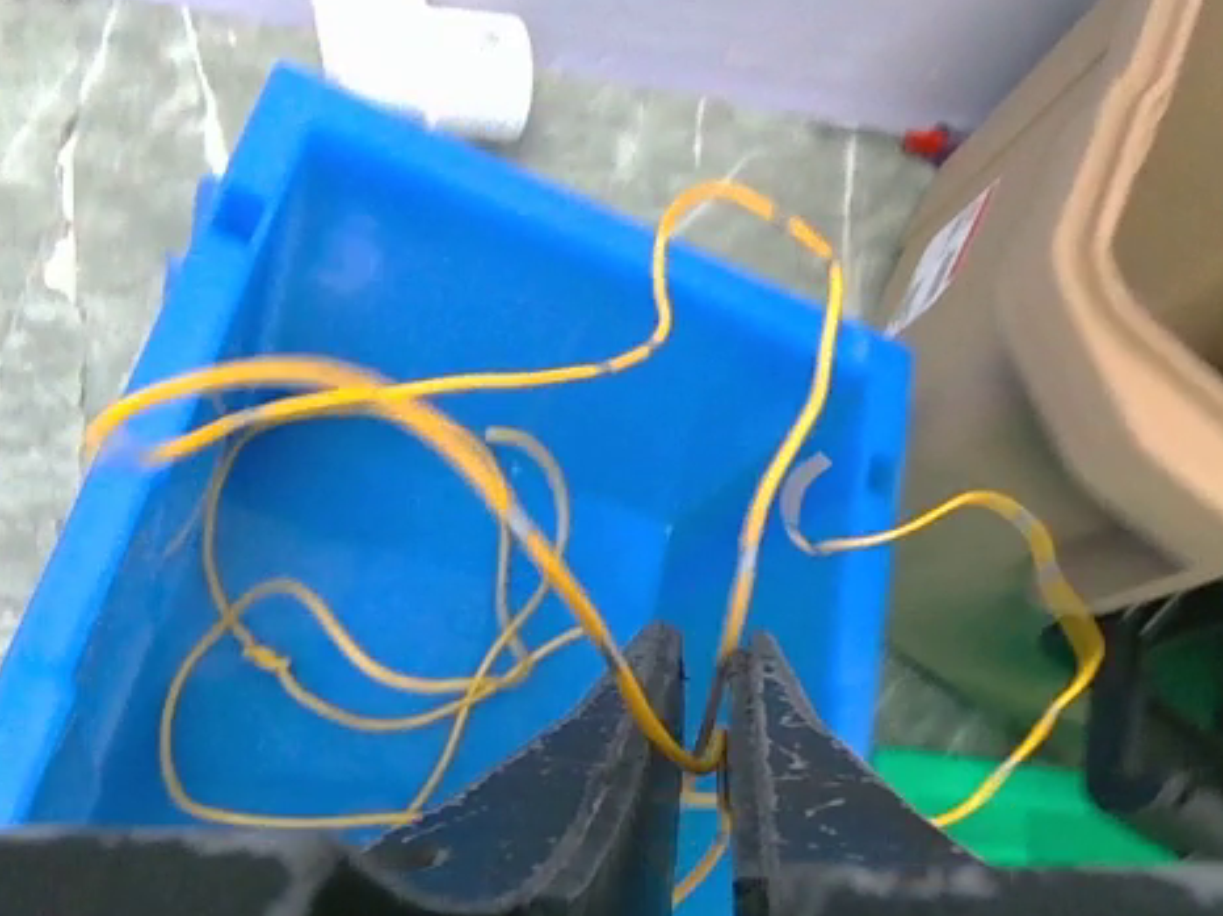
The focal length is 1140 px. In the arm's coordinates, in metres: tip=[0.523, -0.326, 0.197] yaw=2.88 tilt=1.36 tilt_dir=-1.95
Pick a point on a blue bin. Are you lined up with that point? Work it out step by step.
Blue bin: at (392, 258)
Where the gripper would land if it went straight down: (397, 837)
Error right in the picture ≈ -0.037 m
Error up in the picture ≈ 0.108 m
Picture right, in the arm's axes = (cos(yaw), sin(yaw)) = (cos(2.88), sin(2.88)) = (-0.966, 0.259)
Picture up, in the arm's axes = (-sin(yaw), cos(yaw)) = (-0.259, -0.966)
Move = error right × picture right + error up × picture up = -0.037 × (-0.966, 0.259) + 0.108 × (-0.259, -0.966) = (0.008, -0.114) m
New position = tip + move = (0.523, -0.326) + (0.008, -0.114) = (0.531, -0.440) m
Length of the move = √(0.008² + (-0.114)²) = 0.114 m
Lined up (within 0.02 m)? 0.114 ≥ 0.02, so no
